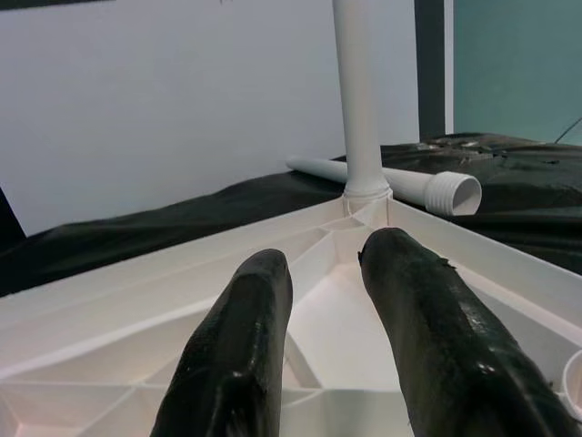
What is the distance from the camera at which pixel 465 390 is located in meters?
0.060

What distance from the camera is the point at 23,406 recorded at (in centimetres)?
21.2

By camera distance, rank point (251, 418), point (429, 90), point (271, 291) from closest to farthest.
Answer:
1. point (251, 418)
2. point (271, 291)
3. point (429, 90)

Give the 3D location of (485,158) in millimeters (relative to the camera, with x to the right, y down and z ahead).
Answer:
(303, -93, 584)

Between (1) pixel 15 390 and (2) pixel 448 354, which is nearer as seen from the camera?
(2) pixel 448 354

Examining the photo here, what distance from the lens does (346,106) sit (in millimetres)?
383

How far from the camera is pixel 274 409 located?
3.00 inches

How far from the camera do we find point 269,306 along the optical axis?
0.081m

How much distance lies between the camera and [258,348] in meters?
0.069

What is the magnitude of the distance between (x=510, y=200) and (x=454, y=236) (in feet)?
0.553

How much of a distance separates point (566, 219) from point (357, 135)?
0.696 ft

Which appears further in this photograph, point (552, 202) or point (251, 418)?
point (552, 202)

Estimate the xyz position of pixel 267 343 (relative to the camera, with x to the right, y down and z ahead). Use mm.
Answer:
(-6, 25, 73)

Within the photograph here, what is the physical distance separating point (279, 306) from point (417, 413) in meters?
0.037

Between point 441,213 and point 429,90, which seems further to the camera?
point 429,90

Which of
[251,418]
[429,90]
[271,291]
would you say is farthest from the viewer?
[429,90]

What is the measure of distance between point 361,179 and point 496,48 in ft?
2.334

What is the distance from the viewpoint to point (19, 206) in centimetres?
63.1

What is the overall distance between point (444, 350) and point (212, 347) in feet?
0.140

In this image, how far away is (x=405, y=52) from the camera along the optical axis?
31.31 inches

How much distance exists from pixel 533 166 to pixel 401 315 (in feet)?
1.780

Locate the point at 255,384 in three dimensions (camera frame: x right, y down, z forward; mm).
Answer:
(-7, 29, 63)

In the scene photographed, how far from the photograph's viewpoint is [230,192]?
0.675 meters
